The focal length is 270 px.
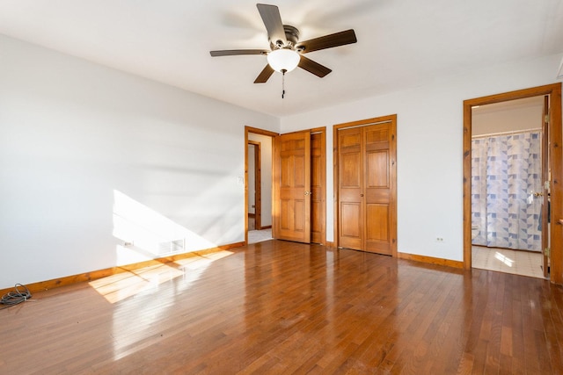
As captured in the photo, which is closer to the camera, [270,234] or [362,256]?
[362,256]

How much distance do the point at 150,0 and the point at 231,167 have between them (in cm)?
300

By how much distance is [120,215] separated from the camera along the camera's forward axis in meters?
3.50

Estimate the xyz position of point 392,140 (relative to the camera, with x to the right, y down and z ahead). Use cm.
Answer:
(181, -77, 434)

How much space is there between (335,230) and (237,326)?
10.6 feet

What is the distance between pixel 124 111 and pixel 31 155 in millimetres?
1138

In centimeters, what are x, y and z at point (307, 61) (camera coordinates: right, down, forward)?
(26, -128, 270)

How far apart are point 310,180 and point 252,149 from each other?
106 inches

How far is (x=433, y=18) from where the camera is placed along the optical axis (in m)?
2.44

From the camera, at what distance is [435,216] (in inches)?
155

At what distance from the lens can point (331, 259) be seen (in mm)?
4164

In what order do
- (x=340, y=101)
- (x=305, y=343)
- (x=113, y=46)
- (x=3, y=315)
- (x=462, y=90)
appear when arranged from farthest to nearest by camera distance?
1. (x=340, y=101)
2. (x=462, y=90)
3. (x=113, y=46)
4. (x=3, y=315)
5. (x=305, y=343)

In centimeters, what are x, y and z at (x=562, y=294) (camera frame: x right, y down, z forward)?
(292, 111, 276)

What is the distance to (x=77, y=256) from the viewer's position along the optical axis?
316cm

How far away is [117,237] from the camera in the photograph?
3.48m

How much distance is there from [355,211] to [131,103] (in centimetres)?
393

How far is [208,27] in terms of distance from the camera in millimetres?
2584

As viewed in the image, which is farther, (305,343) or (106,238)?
(106,238)

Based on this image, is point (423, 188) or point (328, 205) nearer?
point (423, 188)

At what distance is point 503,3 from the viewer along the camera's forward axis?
226cm

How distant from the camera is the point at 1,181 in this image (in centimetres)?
269

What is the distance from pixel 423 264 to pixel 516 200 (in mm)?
2550

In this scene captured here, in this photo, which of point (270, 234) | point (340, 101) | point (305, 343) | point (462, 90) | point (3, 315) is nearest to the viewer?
point (305, 343)
